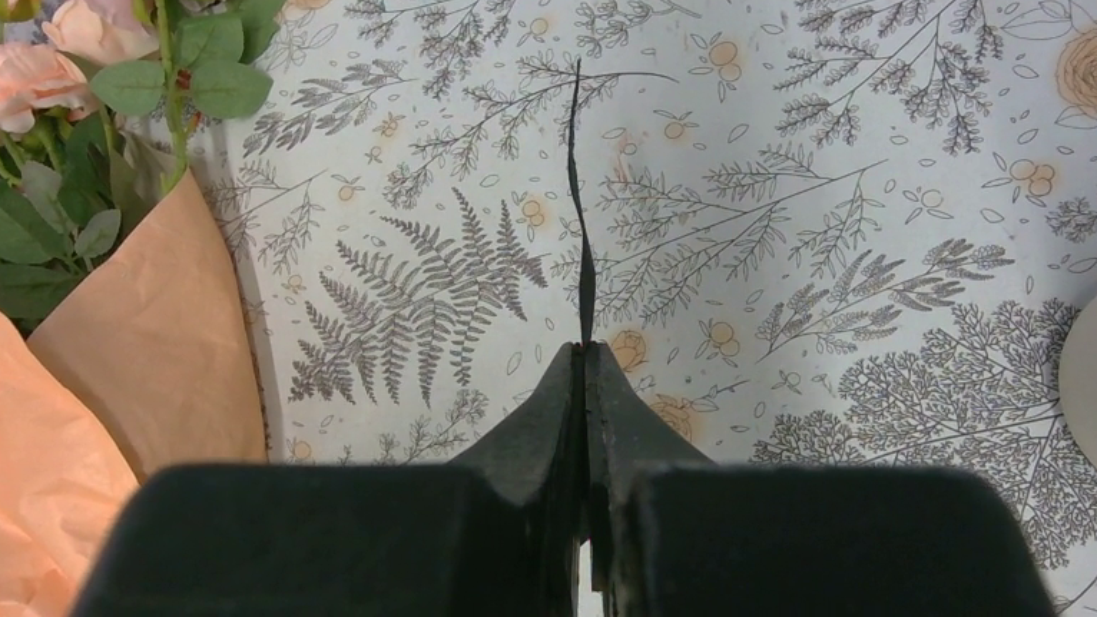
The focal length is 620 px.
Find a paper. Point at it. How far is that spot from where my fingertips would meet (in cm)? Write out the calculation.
Where the fingertips would meet: at (585, 356), depth ≈ 14.9 cm
Paper: at (142, 344), depth ≈ 27.2 cm
Forward = object depth - fingertip depth = 27.2 - 14.9 = 12.3 cm
Right of the fingertips ≈ -19.7 cm
Down from the fingertips ≈ 1.0 cm
Distance = √(forward² + right² + down²) = √(12.3² + (-19.7)² + 1.0²) = 23.2 cm
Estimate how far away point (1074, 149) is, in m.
0.252
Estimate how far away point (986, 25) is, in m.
0.264
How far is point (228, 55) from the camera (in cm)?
33.8
